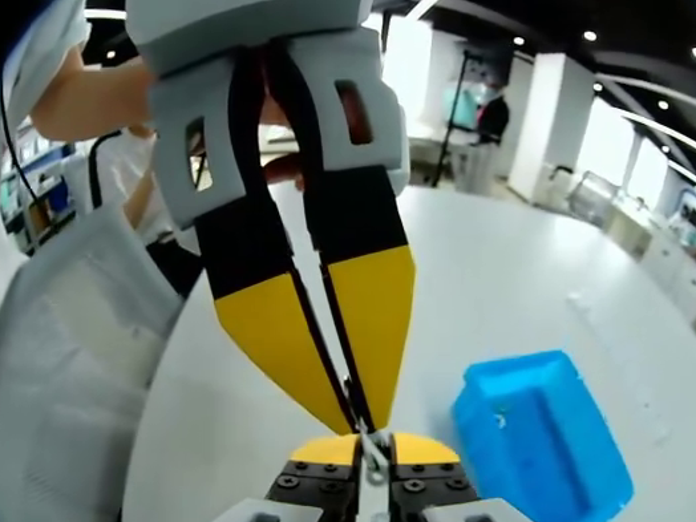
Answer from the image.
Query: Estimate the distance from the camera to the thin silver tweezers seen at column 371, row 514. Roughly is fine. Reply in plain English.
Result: 14 centimeters or so.
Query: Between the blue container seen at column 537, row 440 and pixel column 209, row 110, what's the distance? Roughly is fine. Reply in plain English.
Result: Best guess: 32 centimeters.
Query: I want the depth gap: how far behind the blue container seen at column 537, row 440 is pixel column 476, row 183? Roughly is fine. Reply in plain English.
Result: By about 182 centimeters.
